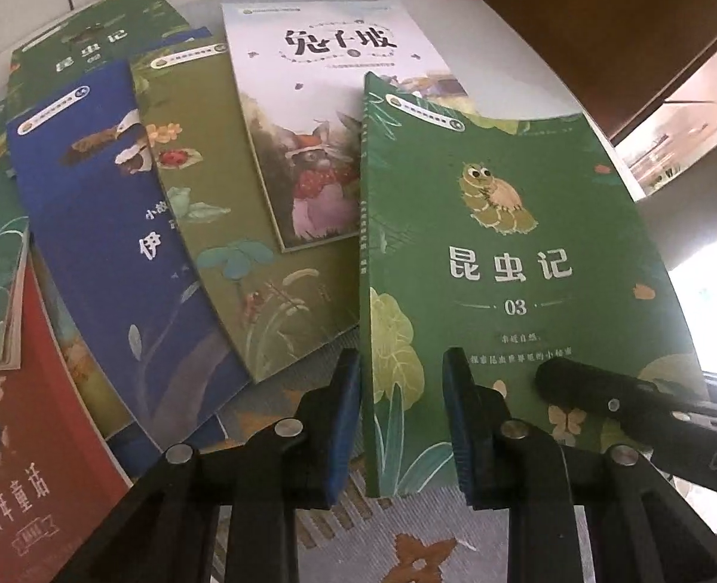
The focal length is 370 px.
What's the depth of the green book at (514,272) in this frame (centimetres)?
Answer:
I'd say 16.6 cm.
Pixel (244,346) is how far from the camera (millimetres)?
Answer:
Its depth is about 152 mm.
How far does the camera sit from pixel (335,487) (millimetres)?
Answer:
I'd estimate 73 mm.
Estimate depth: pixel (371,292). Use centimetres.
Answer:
The depth is 14.3 cm.
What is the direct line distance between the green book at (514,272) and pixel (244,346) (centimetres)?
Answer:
12.9 cm
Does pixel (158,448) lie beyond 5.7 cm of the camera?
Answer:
Yes
